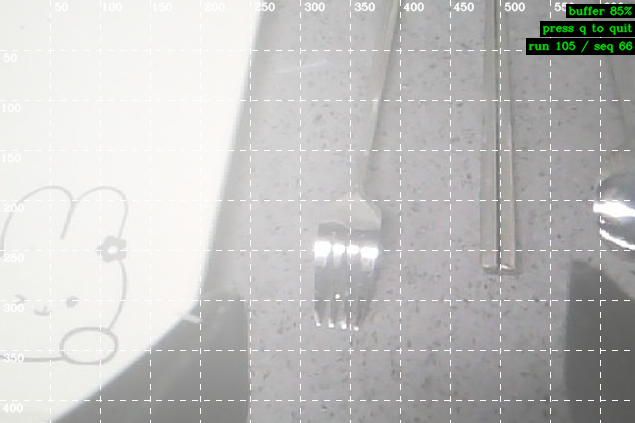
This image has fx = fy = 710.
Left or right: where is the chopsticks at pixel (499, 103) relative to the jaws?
right
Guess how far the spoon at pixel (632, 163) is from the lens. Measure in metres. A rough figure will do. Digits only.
0.30
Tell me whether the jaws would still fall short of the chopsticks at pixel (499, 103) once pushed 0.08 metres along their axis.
Yes
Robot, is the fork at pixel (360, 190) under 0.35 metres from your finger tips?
Yes
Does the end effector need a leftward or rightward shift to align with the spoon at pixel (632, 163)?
right
